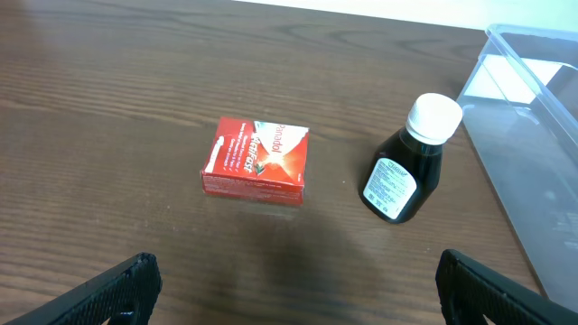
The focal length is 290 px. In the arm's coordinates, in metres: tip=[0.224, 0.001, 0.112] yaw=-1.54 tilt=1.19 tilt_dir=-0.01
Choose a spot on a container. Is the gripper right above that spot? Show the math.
Container: pixel (518, 96)
Where the gripper would land: below the picture
Error right in the picture ≈ 0.225 m
Error up in the picture ≈ 0.198 m
Picture right, in the arm's axes = (cos(yaw), sin(yaw)) = (cos(-1.54), sin(-1.54)) = (0.031, -1.000)
Picture up, in the arm's axes = (-sin(yaw), cos(yaw)) = (1.000, 0.031)
Move = error right × picture right + error up × picture up = 0.225 × (0.031, -1.000) + 0.198 × (1.000, 0.031) = (0.205, -0.219) m
Target = tip + move = (0.224, 0.001) + (0.205, -0.219) = (0.429, -0.218) m
Length of the move = √(0.205² + (-0.219)²) = 0.300 m
Lined up (within 0.02 m)? 0.300 ≥ 0.02, so no
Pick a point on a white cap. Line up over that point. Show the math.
White cap: pixel (434, 117)
Where the gripper would land: below the picture
Error right in the picture ≈ 0.092 m
Error up in the picture ≈ 0.105 m
Picture right, in the arm's axes = (cos(yaw), sin(yaw)) = (cos(-1.54), sin(-1.54)) = (0.031, -1.000)
Picture up, in the arm's axes = (-sin(yaw), cos(yaw)) = (1.000, 0.031)
Move = error right × picture right + error up × picture up = 0.092 × (0.031, -1.000) + 0.105 × (1.000, 0.031) = (0.108, -0.089) m
Target = tip + move = (0.224, 0.001) + (0.108, -0.089) = (0.332, -0.088) m
Length of the move = √(0.108² + (-0.089)²) = 0.140 m
Lined up to begin with (within 0.02 m)? 0.140 ≥ 0.02, so no
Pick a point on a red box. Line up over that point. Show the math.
Red box: pixel (254, 170)
Where the gripper would land: below the picture
Error right in the picture ≈ -0.020 m
Error up in the picture ≈ 0.120 m
Picture right, in the arm's axes = (cos(yaw), sin(yaw)) = (cos(-1.54), sin(-1.54)) = (0.031, -1.000)
Picture up, in the arm's axes = (-sin(yaw), cos(yaw)) = (1.000, 0.031)
Move = error right × picture right + error up × picture up = -0.020 × (0.031, -1.000) + 0.120 × (1.000, 0.031) = (0.119, 0.024) m
Target = tip + move = (0.224, 0.001) + (0.119, 0.024) = (0.343, 0.025) m
Length of the move = √(0.119² + 0.024²) = 0.121 m
Lined up to begin with (within 0.02 m)? 0.121 ≥ 0.02, so no
